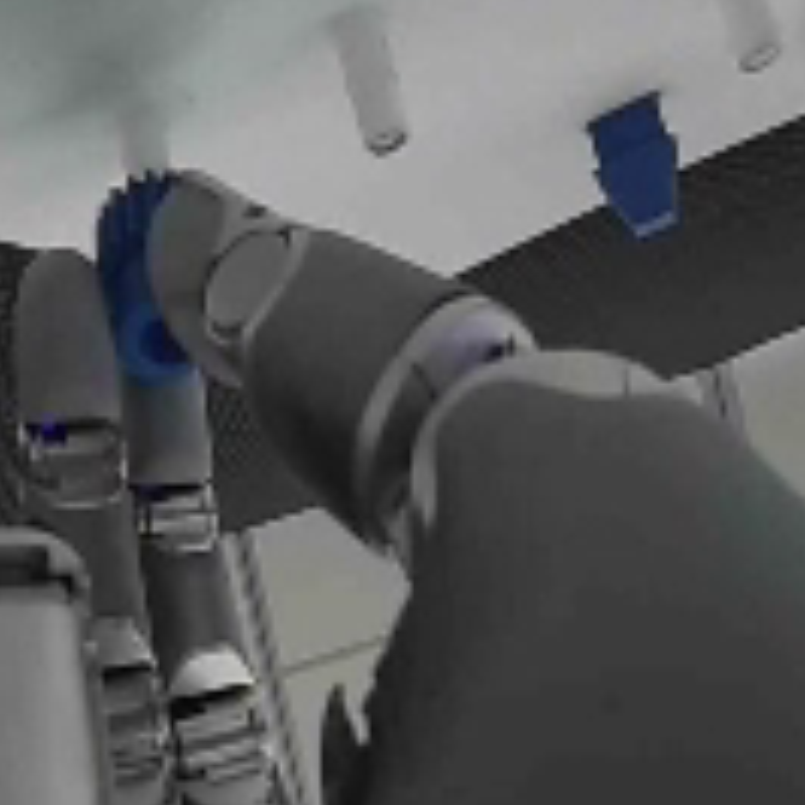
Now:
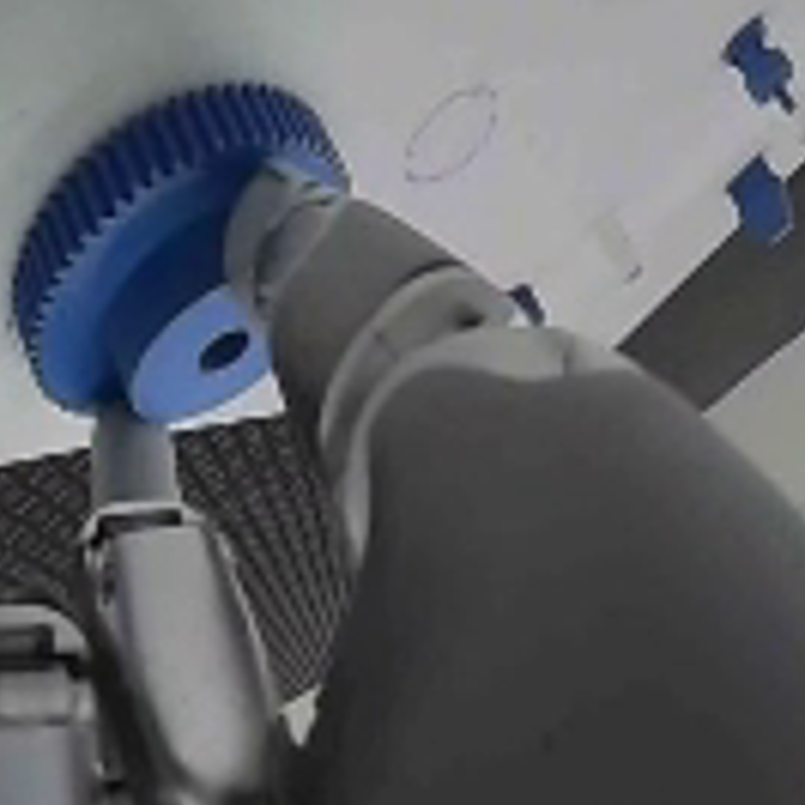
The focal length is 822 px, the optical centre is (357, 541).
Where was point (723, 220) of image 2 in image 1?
[565, 187]
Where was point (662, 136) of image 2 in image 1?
out of view
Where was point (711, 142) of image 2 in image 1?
[588, 1]
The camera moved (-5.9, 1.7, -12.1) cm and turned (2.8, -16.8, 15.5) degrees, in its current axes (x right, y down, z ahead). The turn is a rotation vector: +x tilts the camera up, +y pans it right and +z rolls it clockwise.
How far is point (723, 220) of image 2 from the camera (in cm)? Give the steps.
Match in image 1: (565, 187)
Lens distortion: too large to triangulate
Depth ≈ 34.2 cm
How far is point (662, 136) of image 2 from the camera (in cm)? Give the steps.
Match in image 1: out of view, so can't triangulate
Depth ≈ 22.9 cm
